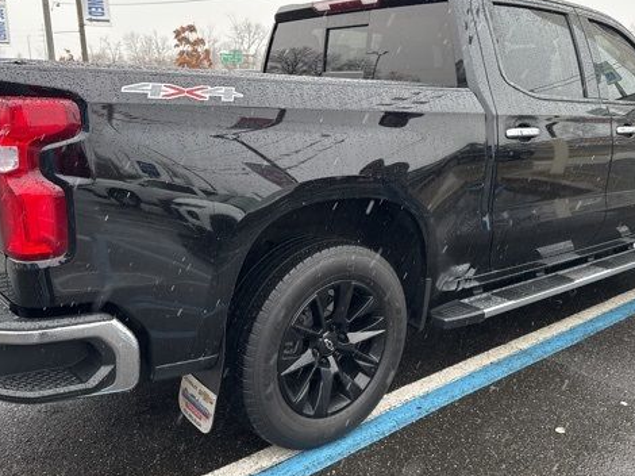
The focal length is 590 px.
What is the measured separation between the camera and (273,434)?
2.40 meters

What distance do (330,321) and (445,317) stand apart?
24.0 inches

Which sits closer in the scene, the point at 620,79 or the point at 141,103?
the point at 141,103

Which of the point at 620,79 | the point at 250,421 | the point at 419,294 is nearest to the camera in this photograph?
the point at 250,421

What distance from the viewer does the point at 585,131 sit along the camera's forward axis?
3224 mm

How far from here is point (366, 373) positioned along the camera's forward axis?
2.64m

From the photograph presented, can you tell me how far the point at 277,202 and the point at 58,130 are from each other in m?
0.75

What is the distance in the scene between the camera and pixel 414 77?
296cm

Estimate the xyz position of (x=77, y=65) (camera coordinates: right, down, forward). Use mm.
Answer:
(-767, -553, 1921)

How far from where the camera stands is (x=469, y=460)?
246cm

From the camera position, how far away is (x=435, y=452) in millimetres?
2515

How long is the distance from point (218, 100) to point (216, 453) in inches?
58.4

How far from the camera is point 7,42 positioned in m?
30.6

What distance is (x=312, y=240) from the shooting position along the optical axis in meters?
2.42

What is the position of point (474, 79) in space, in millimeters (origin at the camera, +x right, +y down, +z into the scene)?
(747, -753, 2754)

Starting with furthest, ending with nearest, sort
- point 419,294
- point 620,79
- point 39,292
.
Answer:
point 620,79 > point 419,294 > point 39,292

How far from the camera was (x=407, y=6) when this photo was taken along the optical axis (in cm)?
298

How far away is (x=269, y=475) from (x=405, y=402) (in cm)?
83

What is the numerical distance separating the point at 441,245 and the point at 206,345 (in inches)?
45.9

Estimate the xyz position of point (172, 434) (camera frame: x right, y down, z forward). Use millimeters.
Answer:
(-640, 869, 2682)

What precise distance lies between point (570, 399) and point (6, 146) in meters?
2.69

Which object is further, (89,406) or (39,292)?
(89,406)
